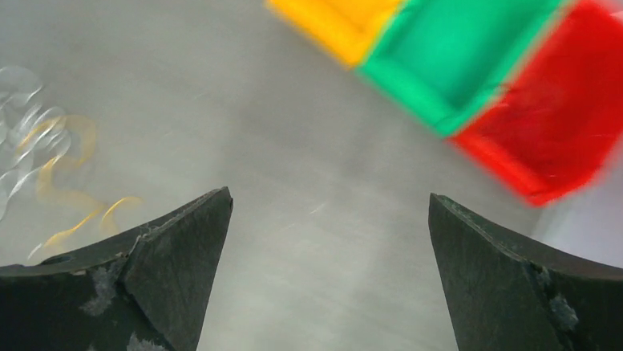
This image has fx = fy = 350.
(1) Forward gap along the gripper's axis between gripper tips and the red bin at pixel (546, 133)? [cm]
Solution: 18.6 centimeters
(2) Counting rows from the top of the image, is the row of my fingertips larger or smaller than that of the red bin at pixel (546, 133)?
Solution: larger
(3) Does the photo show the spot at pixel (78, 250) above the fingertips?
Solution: no
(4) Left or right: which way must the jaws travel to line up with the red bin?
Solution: right
